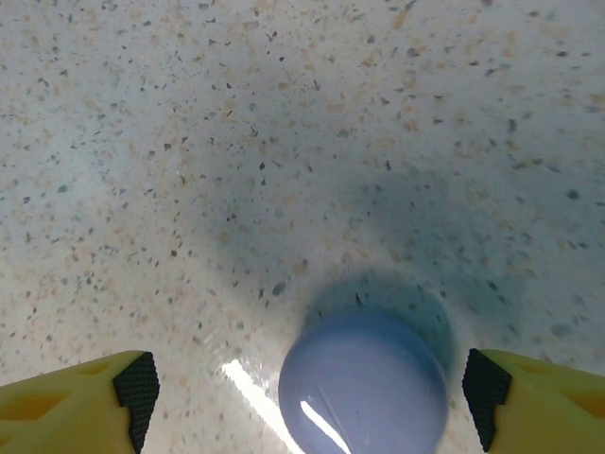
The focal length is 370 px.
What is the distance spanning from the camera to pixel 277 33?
0.120 meters

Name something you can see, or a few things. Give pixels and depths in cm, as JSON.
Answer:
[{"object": "lilac round case", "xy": [364, 388], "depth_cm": 10.1}]

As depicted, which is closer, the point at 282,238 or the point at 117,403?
the point at 117,403

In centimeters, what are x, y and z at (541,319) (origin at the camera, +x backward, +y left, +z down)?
(-10.7, -6.9, 2.6)

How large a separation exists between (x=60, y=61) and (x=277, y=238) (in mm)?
110

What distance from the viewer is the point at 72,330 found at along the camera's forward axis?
0.148 meters

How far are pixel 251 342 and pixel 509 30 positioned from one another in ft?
0.411

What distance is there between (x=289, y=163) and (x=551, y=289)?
0.286ft

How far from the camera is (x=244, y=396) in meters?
0.131

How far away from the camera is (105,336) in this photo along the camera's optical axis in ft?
0.472

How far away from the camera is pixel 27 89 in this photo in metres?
0.145

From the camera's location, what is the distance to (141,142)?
0.442 ft

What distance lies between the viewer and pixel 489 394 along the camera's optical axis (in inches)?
3.21

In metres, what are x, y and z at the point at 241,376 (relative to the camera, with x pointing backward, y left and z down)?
(-0.131, 0.022, 0.052)

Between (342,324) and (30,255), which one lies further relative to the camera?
(30,255)

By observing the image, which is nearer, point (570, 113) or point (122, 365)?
point (122, 365)

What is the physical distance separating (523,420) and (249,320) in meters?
0.085

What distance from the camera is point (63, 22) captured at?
5.49 inches
